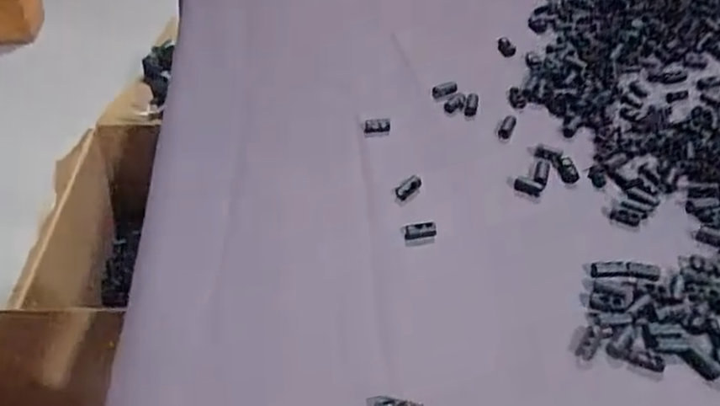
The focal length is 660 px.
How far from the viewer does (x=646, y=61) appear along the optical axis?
539 millimetres

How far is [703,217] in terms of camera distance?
41.7cm

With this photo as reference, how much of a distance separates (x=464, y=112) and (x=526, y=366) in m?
0.24

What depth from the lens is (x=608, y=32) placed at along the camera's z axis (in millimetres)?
560

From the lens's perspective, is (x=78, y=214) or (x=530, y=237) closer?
(x=530, y=237)

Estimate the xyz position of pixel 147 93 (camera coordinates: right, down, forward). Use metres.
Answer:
(-0.350, -0.180, 1.084)

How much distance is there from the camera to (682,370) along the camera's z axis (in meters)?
0.55

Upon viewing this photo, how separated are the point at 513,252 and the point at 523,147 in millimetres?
94

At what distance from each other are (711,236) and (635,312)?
3.51 inches

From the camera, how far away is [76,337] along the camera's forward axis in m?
0.66

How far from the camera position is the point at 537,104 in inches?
19.84

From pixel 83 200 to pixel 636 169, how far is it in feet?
2.78

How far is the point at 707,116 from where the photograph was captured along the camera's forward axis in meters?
0.49

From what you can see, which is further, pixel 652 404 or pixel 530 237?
pixel 652 404

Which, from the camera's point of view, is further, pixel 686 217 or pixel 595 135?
pixel 595 135

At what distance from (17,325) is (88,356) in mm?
74

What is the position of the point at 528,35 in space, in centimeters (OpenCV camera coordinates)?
(14.8, -14.7, 57.9)

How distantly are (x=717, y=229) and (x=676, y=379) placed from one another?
0.20 m

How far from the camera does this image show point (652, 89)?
519 mm

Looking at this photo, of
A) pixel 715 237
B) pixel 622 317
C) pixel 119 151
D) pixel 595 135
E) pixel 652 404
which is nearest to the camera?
pixel 622 317

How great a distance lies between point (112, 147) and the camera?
0.99 m

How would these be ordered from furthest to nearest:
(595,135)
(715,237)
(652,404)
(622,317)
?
(652,404)
(595,135)
(715,237)
(622,317)

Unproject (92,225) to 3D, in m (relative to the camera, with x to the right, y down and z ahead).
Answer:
(-0.423, 0.035, 1.041)
